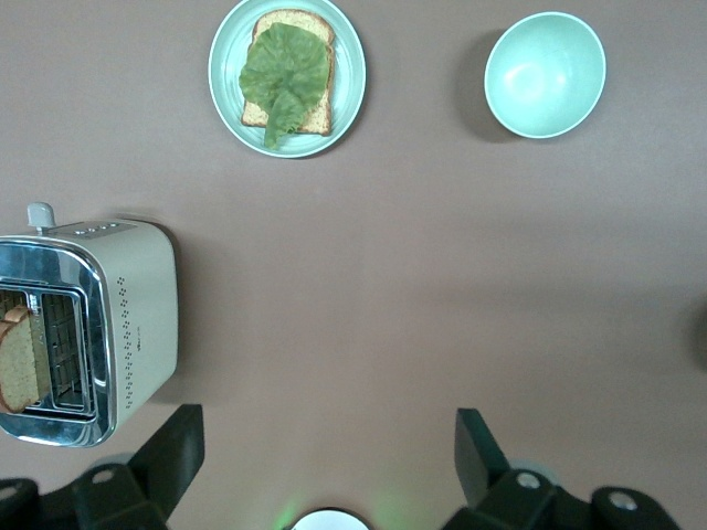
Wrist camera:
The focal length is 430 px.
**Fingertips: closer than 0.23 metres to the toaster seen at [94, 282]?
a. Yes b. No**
b

